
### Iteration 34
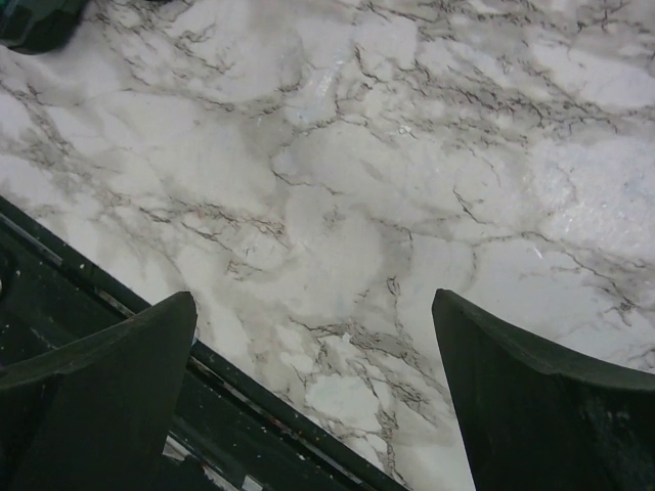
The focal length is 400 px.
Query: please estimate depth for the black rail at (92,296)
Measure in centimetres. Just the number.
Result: 34.9

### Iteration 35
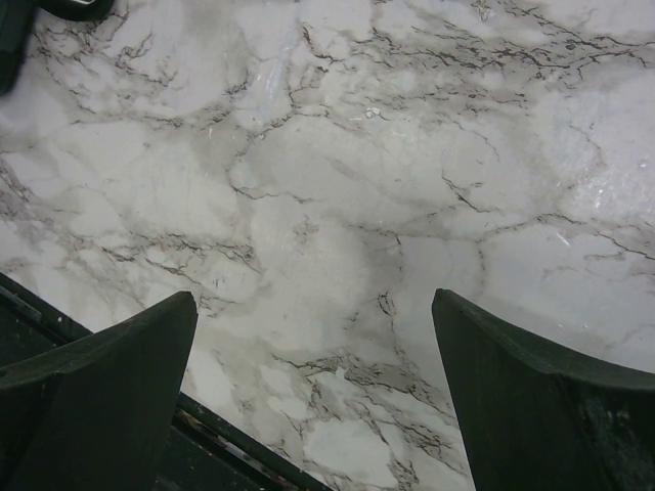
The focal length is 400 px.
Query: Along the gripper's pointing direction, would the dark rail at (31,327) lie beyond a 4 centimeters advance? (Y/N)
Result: Y

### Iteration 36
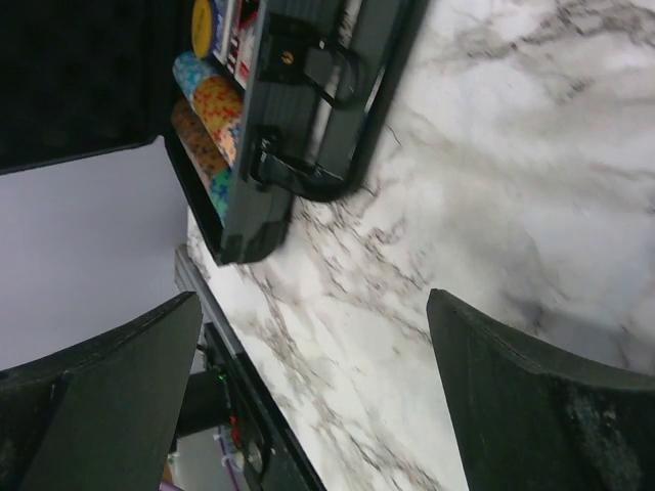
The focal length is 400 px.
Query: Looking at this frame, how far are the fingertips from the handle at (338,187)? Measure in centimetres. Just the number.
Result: 8.8
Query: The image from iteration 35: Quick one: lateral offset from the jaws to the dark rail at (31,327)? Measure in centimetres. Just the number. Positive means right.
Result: -24.2
